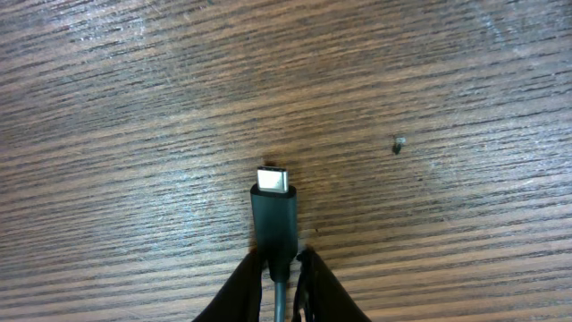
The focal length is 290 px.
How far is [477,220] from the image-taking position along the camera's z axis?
83mm

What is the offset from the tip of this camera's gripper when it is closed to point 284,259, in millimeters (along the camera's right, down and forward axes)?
(1, -5, -7)

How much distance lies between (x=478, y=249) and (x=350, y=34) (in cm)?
7.6

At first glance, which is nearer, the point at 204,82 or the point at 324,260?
the point at 204,82

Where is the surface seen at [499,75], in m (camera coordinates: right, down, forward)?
(0.048, -0.019, 0.064)

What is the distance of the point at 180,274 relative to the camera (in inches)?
3.89

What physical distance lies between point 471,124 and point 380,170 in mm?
24

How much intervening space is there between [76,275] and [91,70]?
0.077m

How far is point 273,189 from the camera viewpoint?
0.253 feet

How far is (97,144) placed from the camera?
0.248 feet

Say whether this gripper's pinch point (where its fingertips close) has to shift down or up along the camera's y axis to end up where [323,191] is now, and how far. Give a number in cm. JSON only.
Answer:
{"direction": "up", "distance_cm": 2.6}

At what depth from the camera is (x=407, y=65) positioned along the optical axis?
0.063 meters

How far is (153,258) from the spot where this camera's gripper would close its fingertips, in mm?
43

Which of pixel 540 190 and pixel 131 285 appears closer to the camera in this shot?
pixel 540 190

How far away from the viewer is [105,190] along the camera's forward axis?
8.3 centimetres

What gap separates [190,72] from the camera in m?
0.066

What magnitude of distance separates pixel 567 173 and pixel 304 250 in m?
0.073

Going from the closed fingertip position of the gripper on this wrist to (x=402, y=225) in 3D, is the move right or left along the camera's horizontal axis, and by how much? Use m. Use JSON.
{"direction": "right", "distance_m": 0.035}

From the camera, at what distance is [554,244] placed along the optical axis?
0.086m

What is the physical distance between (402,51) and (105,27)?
2.52 inches

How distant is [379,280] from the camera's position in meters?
0.097

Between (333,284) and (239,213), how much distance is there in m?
0.033

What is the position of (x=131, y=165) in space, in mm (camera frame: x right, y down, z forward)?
(-41, 1, 78)

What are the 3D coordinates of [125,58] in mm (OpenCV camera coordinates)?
(-36, -23, 65)

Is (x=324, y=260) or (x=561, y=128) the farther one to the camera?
(x=324, y=260)
